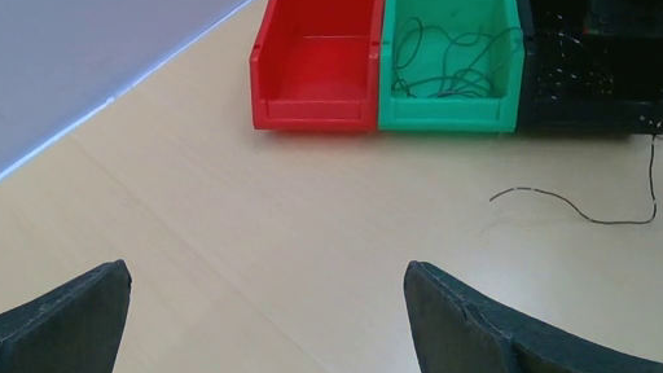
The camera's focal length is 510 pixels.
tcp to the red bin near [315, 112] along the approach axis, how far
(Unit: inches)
To be level with the red bin near [315, 112], the gripper must still advance 11.7 inches.
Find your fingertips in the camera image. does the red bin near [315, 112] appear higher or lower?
In the camera image, the red bin near [315, 112] appears higher than the fingertips.
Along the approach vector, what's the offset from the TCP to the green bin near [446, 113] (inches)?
The gripper's remaining advance to be level with the green bin near [446, 113] is 10.8 inches.
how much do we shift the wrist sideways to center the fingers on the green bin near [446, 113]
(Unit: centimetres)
In the left-right direction, the green bin near [446, 113] is displaced from the claw by 15.1 centimetres to the right.
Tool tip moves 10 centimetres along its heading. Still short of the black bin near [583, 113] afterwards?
Yes
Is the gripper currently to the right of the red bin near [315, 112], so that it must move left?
No
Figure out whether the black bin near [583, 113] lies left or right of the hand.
Compared with the jaws, the black bin near [583, 113] is off to the right.
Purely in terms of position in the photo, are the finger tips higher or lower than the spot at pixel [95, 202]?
In the photo, the finger tips appear lower than the spot at pixel [95, 202].
